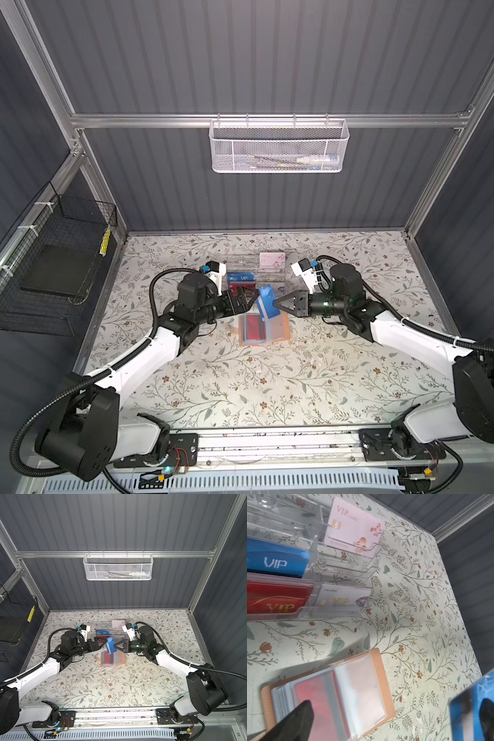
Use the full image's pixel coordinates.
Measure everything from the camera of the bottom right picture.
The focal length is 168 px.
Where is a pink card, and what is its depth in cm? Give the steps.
Location: (355, 528)
Edge pixels: (328, 520), (382, 536)
Apparent size = √((382 − 328)² + (536 − 520)²) = 56 px
Physical size ≈ 8.5 cm
Depth = focal length × physical size ÷ apparent size = 168 × 8.5 ÷ 56 = 25.5 cm
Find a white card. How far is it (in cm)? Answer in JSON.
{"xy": [342, 599], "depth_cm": 26.1}
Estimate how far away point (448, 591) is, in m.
0.669
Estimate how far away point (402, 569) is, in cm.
47.6
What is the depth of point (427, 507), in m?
0.625
